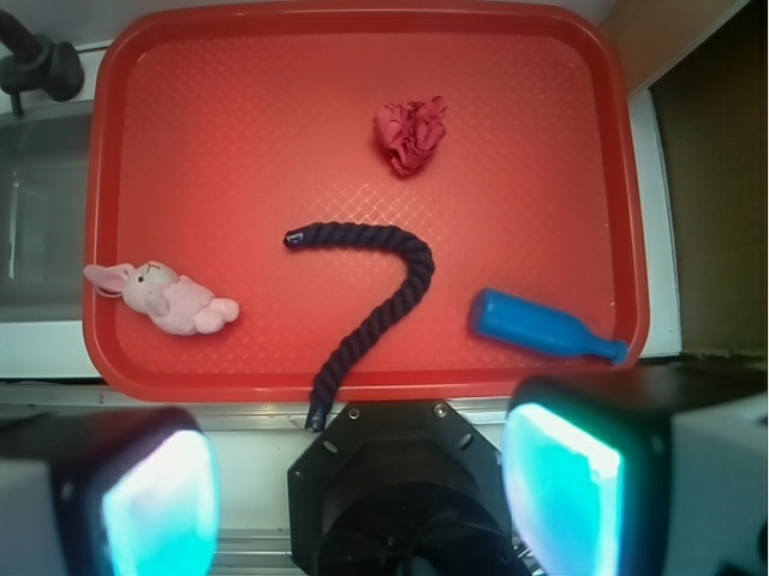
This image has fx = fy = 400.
In this picture, how far from the camera is the red paper seen at column 411, row 133 (inches)? Format: JSON

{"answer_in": 11.1}

Jaw opening for the red paper seen at column 411, row 133 (inches)? Format: JSON

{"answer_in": 1.9}

Depth of the tray seen at column 242, row 108 from the viewer (inches)? Format: JSON

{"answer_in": 11.8}

